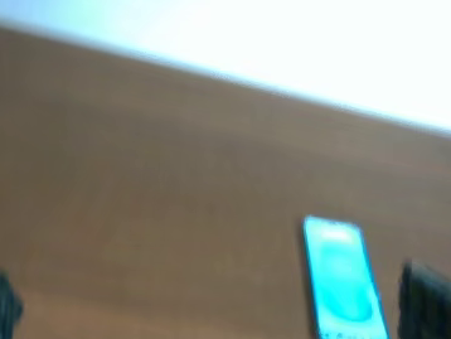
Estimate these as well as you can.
Whether the phone at pixel (352, 327) is to the gripper's right.
yes
remaining end effector advance to the phone at pixel (352, 327), in inches?
7.5
I'd like to know the vertical offset, gripper frame, from my fingers' line to the phone at pixel (352, 327). Answer in inches. Positive means down.
+9.4
